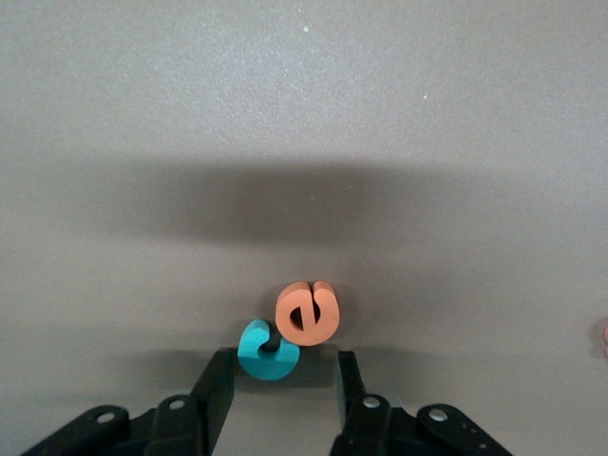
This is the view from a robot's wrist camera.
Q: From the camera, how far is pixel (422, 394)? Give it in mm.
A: 164 millimeters.
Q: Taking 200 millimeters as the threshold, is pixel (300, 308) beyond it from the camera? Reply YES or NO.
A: NO.
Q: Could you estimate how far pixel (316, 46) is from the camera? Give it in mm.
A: 127 millimeters.
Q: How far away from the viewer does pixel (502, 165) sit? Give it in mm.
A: 140 millimeters.
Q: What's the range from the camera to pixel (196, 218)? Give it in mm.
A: 141 millimeters.
